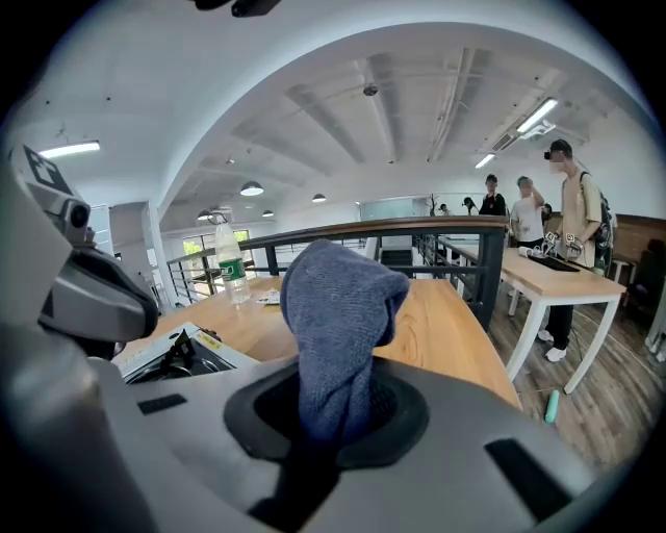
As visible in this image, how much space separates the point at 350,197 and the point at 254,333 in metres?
5.812

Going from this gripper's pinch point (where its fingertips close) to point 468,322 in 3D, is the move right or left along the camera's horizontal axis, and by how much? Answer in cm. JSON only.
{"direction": "right", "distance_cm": 31.0}

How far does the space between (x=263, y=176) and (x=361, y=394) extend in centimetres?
580.7

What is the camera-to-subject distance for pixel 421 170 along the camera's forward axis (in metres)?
4.122

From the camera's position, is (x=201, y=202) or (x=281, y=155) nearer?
(x=281, y=155)

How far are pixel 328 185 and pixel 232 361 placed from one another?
20.295 feet

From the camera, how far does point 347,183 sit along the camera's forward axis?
16.887ft

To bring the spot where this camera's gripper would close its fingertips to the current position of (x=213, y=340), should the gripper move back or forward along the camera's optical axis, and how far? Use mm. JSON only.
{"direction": "forward", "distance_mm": 91}

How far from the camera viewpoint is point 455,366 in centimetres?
18.6

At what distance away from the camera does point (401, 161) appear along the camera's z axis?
4.226m

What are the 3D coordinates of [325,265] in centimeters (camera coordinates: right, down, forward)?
(-0.4, -0.4, 9.6)

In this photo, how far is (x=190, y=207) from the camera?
3975 millimetres

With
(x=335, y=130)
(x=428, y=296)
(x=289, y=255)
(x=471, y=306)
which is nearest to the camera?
(x=428, y=296)

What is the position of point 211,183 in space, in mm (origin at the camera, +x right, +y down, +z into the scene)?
(-3700, -2730, 3735)

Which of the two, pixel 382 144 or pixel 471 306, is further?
pixel 382 144

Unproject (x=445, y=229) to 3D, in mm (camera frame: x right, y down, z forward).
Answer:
(465, -177, 550)

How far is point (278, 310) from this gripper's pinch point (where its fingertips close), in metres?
0.385

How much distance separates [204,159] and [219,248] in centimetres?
433.9

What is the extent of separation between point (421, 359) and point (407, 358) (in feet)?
0.080

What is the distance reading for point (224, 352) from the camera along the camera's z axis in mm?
175

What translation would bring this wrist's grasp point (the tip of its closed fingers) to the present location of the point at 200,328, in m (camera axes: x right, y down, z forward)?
(-0.237, 0.050, 0.124)

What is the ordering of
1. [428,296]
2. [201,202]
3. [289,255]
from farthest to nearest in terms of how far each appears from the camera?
1. [289,255]
2. [201,202]
3. [428,296]

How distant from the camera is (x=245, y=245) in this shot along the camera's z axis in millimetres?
1096

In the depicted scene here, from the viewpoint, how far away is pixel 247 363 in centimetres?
15.7

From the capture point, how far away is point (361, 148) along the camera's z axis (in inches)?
151.72

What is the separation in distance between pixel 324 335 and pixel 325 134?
4.600 metres

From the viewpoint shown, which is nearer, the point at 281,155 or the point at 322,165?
the point at 281,155
